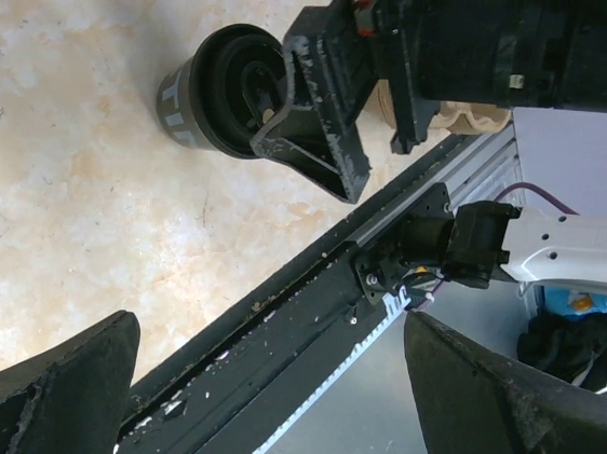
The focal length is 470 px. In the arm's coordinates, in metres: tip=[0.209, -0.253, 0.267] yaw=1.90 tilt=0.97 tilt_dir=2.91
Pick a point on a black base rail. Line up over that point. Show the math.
Black base rail: at (268, 334)
Spot straight below the gripper: (63, 258)
Offset right in the picture ≈ 0.196 m
Offset up in the picture ≈ -0.090 m
Picture right, in the arm's axes = (cos(yaw), sin(yaw)) = (cos(1.90), sin(1.90)) = (-0.323, 0.946)
Picture up, in the arm's axes = (-sin(yaw), cos(yaw)) = (-0.946, -0.323)
Move = offset right × picture right + offset up × picture up = 0.196 × (-0.323, 0.946) + (-0.090) × (-0.946, -0.323) = (0.022, 0.214) m
New position = tip + move = (0.209, -0.253) + (0.022, 0.214) = (0.231, -0.039) m
Distance to move = √(0.022² + 0.214²) = 0.215 m
Lined up before the move (within 0.02 m)? 0.215 ≥ 0.02, so no
